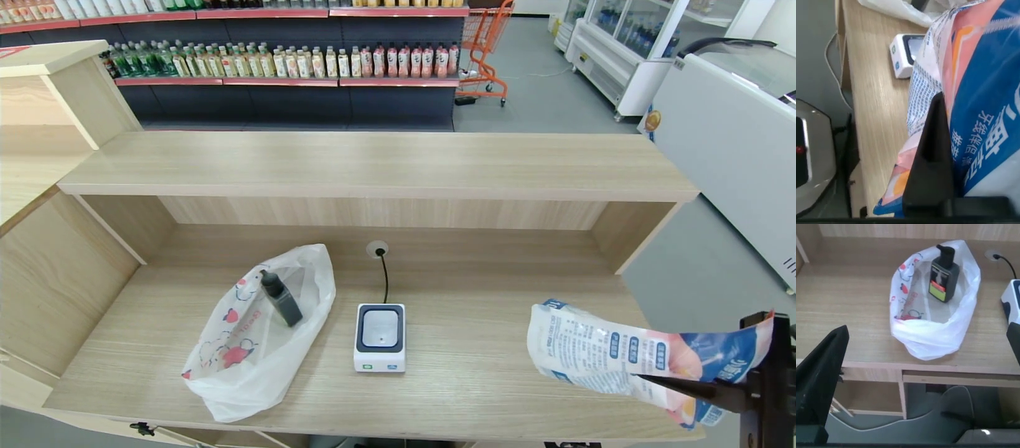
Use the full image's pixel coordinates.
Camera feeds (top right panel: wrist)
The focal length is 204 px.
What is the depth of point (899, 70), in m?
0.47
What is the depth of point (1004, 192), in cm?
6.0
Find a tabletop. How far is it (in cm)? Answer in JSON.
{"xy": [862, 124], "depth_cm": 42.0}
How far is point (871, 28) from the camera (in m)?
0.52
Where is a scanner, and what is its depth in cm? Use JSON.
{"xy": [901, 55], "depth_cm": 46.3}
